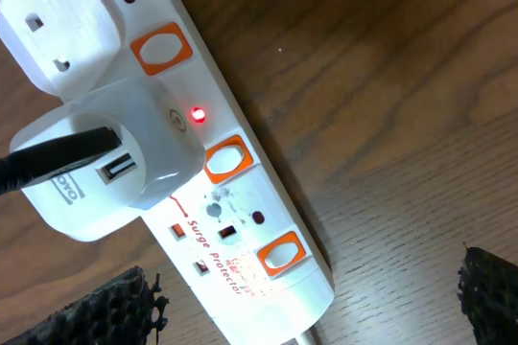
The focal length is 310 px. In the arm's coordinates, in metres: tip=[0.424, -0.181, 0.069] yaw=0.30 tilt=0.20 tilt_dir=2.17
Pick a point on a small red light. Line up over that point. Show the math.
Small red light: at (197, 115)
Where the gripper would land: (301, 200)
Error right in the picture: about -0.046 m
Error up in the picture: about 0.047 m
Picture right, in the arm's axes = (cos(yaw), sin(yaw)) = (cos(0.30), sin(0.30)) = (0.955, 0.296)
Picture up, in the arm's axes = (-sin(yaw), cos(yaw)) = (-0.296, 0.955)
Move = error right * picture right + error up * picture up = -0.046 * (0.955, 0.296) + 0.047 * (-0.296, 0.955) = (-0.058, 0.031) m
New position = tip + move = (0.424, -0.181) + (-0.058, 0.031) = (0.366, -0.150) m
Length of the move = sqrt((-0.058)^2 + 0.031^2) = 0.066 m
Lined up to begin with (within 0.02 m)? 0.066 >= 0.02, so no
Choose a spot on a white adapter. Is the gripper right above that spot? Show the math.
White adapter: at (114, 182)
Where the gripper would land: (301, 200)
Error right in the picture: about -0.065 m
Error up in the picture: about 0.025 m
Picture right, in the arm's axes = (cos(yaw), sin(yaw)) = (cos(0.30), sin(0.30)) = (0.955, 0.296)
Picture up, in the arm's axes = (-sin(yaw), cos(yaw)) = (-0.296, 0.955)
Move = error right * picture right + error up * picture up = -0.065 * (0.955, 0.296) + 0.025 * (-0.296, 0.955) = (-0.069, 0.005) m
New position = tip + move = (0.424, -0.181) + (-0.069, 0.005) = (0.355, -0.176) m
Length of the move = sqrt((-0.069)^2 + 0.005^2) = 0.069 m
Lined up (within 0.02 m)? 0.069 >= 0.02, so no
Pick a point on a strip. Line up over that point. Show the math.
Strip: at (248, 220)
Where the gripper would land: (301, 200)
Error right in the picture: about -0.024 m
Error up in the picture: about -0.003 m
Picture right, in the arm's axes = (cos(yaw), sin(yaw)) = (cos(0.30), sin(0.30)) = (0.955, 0.296)
Picture up, in the arm's axes = (-sin(yaw), cos(yaw)) = (-0.296, 0.955)
Move = error right * picture right + error up * picture up = -0.024 * (0.955, 0.296) + (-0.003) * (-0.296, 0.955) = (-0.022, -0.010) m
New position = tip + move = (0.424, -0.181) + (-0.022, -0.010) = (0.402, -0.191) m
Length of the move = sqrt((-0.022)^2 + (-0.010)^2) = 0.024 m
Lined up to begin with (within 0.02 m)? 0.024 >= 0.02, so no
